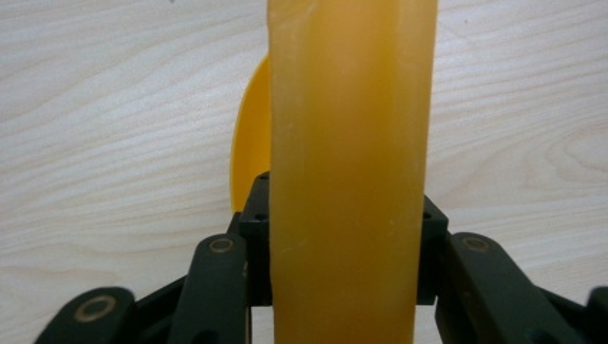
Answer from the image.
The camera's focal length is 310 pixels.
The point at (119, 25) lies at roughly 185 mm from the camera.
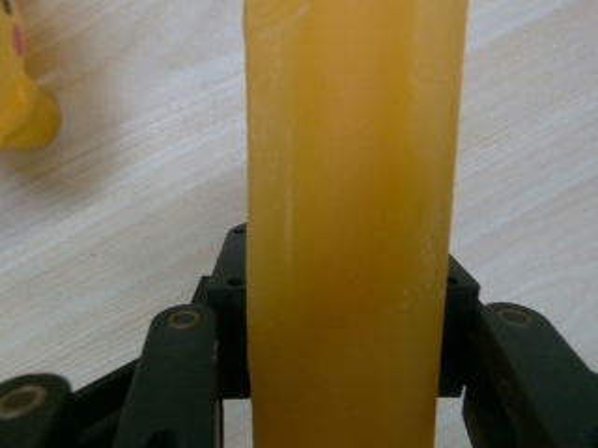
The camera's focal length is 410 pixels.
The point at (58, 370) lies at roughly 179 mm from the camera.
